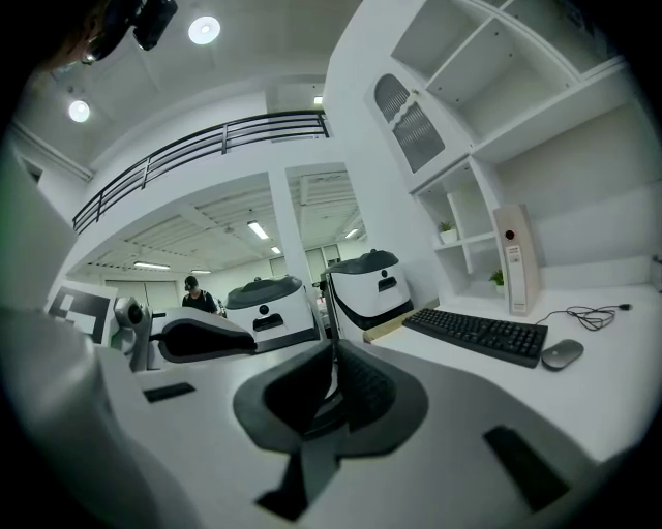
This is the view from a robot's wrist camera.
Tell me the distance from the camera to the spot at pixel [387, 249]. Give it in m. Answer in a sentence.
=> Seen from the camera, the spot at pixel [387, 249] lies at a depth of 1.50 metres.
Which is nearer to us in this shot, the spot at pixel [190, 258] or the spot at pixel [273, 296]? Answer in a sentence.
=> Comparing the spot at pixel [190, 258] with the spot at pixel [273, 296], the nearer to the camera is the spot at pixel [273, 296].
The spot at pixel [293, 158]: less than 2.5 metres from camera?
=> Yes.
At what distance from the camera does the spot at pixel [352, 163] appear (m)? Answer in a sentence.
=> Along the camera's viewing axis, the spot at pixel [352, 163] is 1.69 metres out.
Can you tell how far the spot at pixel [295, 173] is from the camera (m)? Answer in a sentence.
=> The distance between the lens and the spot at pixel [295, 173] is 1.80 metres.
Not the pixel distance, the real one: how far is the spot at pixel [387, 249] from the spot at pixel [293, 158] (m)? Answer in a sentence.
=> Going straight from the spot at pixel [387, 249] to the spot at pixel [293, 158] covers 1.57 metres.
